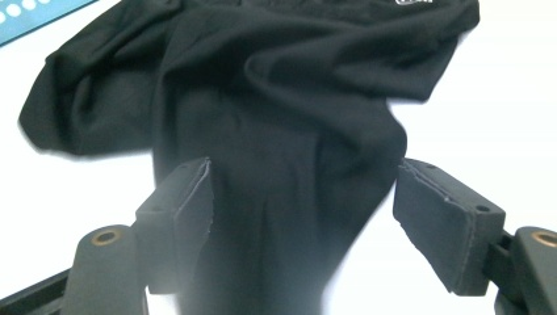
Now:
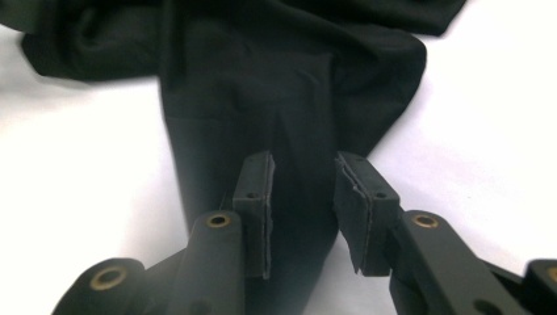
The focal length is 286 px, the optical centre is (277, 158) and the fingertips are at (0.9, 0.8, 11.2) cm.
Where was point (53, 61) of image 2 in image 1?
[50, 134]
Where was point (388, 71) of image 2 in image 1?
[370, 155]
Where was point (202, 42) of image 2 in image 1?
[194, 117]
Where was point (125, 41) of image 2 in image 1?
[119, 113]
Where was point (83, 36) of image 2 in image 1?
[79, 110]
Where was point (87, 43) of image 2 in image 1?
[84, 118]
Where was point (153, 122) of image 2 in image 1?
[144, 190]
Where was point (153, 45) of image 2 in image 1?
[146, 123]
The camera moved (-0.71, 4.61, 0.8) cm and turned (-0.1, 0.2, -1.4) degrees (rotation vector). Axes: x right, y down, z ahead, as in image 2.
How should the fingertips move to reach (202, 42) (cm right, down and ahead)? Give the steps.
Same point in image 1: (194, 117)
Lens distortion: small
With the camera's turn undone = (194, 117) rotated by (0.1, -0.2, 1.4) degrees = (194, 114)
Parallax in y = 114 - 42 = 72 px
Pixels from centre = 114 - 158 = -44 px
Depth = (focal length * move down - pixels from centre * move ahead) / parallax = (286 * 4.61 - (-44) * 0.8) / 72 = (1318.46 - (-35.2)) / 72 = 1353.66 / 72 = 18.8 cm
Right of the camera = (x - centre x) * depth / focal length = (202 - 277) * 18.8 / 286 = -4.9 cm
Down from the camera = (y - centre y) * depth / focal length = (42 - 158) * 18.8 / 286 = -7.6 cm
From the fingertips = (right, down, depth) - fingertips = (-4.9, -7.6, 18.8) - (0.9, 0.8, 11.2) = (-5.8, -8.4, 7.6) cm
Between the fingers? no
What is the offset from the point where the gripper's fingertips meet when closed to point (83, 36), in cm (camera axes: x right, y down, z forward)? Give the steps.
Same point in image 1: (79, 110)
Lens distortion: small
With the camera's turn undone = (79, 110) rotated by (0.1, -0.2, 1.4) degrees = (79, 105)
Parallax in y = 105 - 36 = 69 px
Pixels from centre = 105 - 158 = -53 px
Depth = (focal length * move down - pixels from centre * move ahead) / parallax = (286 * 4.61 - (-53) * 0.8) / 69 = (1318.46 - (-42.4)) / 69 = 1360.86 / 69 = 19.7 cm
Right of the camera: about -13.5 cm
Down from the camera: about -8.5 cm
From the fingertips = (right, down, depth) - fingertips = (-13.5, -8.5, 19.7) - (0.9, 0.8, 11.2) = (-14.4, -9.3, 8.5) cm
Between the fingers? no
